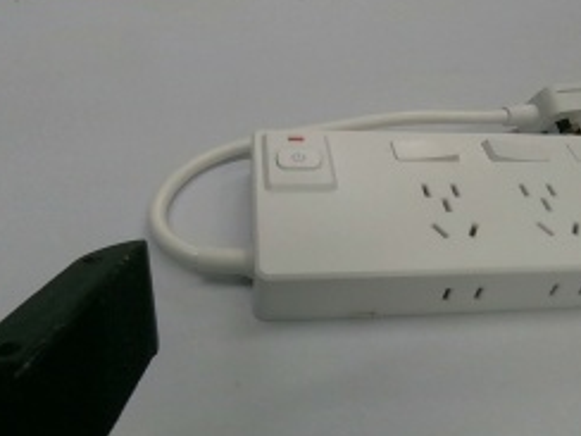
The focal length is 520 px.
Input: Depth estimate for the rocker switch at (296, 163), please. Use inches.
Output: 8.5 in
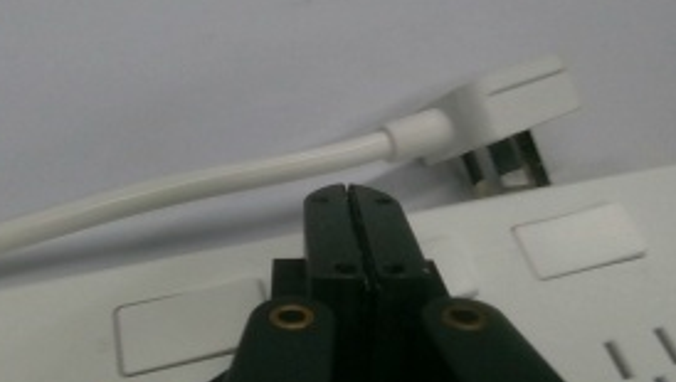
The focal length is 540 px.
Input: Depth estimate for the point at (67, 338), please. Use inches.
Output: 3.8 in
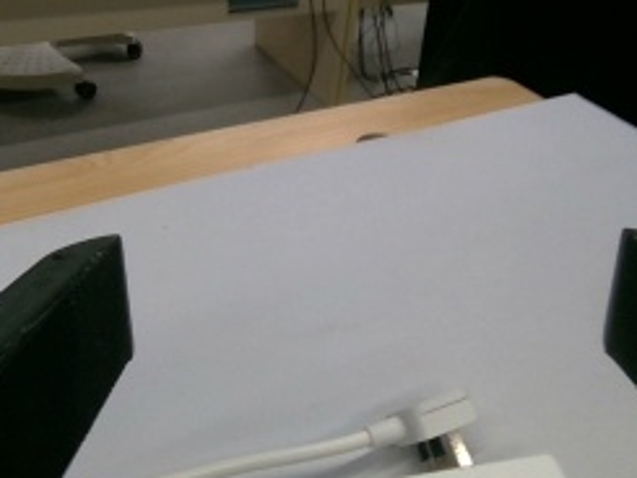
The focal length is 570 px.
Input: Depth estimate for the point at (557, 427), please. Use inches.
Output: 11.8 in
